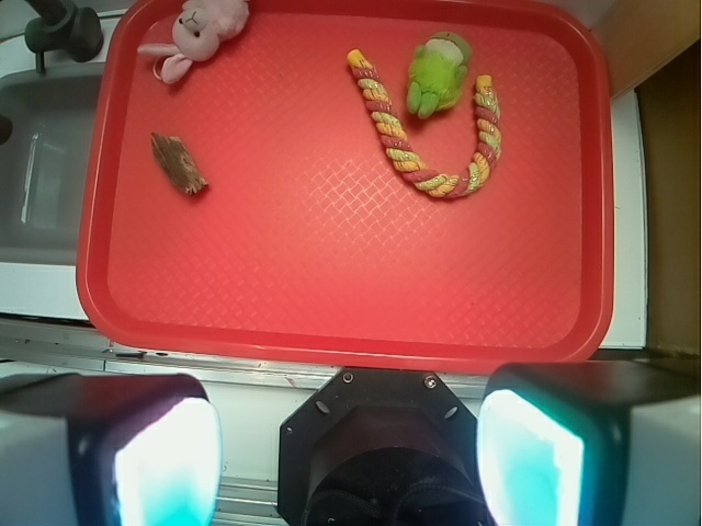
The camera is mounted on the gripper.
A straight line from the wood chip located at (179, 163) to the pink plush bunny located at (196, 27) would be 10.8 centimeters long.
The picture puts the pink plush bunny located at (196, 27) at a depth of 26.8 centimeters.
Seen from the camera, the red tray located at (328, 274) lies at a depth of 27.8 centimeters.
The wood chip located at (179, 163) is at a depth of 27.3 centimeters.
In camera coordinates, the green plush located at (437, 73) has a depth of 25.8 centimeters.
The distance from the green plush located at (437, 73) to the surface at (363, 93) is 5.6 centimeters.
From where the picture was taken, the surface at (612, 206) is about 26.3 centimeters away.
The camera is separated from the surface at (193, 37) by 27.2 centimeters.
